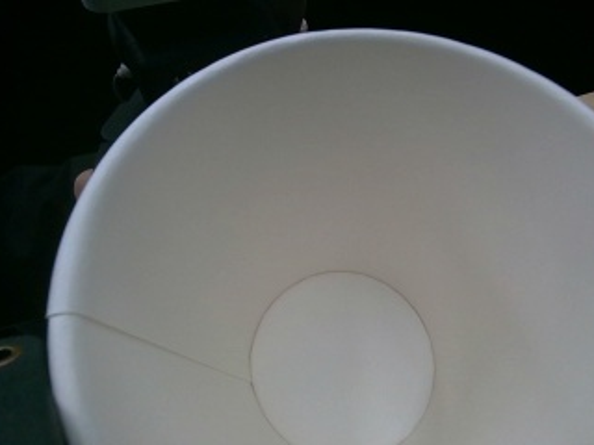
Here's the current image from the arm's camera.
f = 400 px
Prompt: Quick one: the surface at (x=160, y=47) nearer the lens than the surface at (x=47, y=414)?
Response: no

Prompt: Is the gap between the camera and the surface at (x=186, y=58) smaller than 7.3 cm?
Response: no

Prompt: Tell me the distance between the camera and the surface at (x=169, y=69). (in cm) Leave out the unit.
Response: 13

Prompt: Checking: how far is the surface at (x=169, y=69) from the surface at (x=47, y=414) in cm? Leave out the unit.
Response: 11

